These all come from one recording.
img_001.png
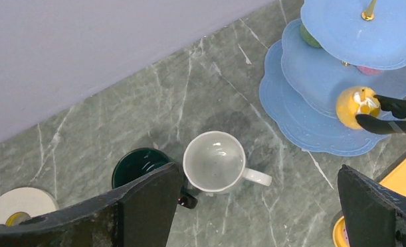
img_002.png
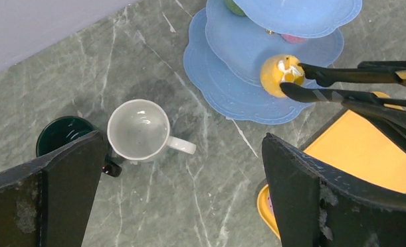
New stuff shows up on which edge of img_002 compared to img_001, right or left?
Right
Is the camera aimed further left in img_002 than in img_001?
No
